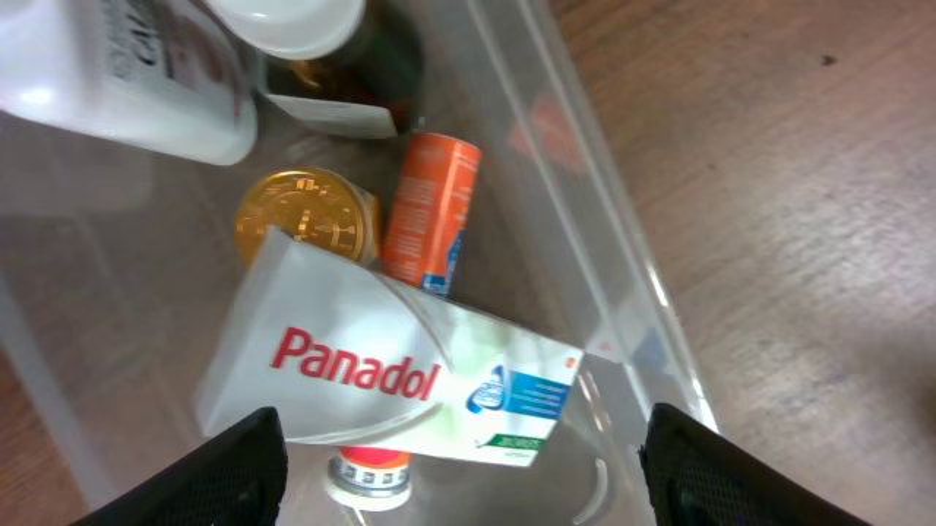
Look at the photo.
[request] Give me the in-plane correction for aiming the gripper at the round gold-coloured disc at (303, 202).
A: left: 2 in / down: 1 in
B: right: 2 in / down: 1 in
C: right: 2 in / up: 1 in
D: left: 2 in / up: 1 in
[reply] D
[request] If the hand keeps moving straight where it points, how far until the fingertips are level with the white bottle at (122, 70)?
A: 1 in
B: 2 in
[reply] B
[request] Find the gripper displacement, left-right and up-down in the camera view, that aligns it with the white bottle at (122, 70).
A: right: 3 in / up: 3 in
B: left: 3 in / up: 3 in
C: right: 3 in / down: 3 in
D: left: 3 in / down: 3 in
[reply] B
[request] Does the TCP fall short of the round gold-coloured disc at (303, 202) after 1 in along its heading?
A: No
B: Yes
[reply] B
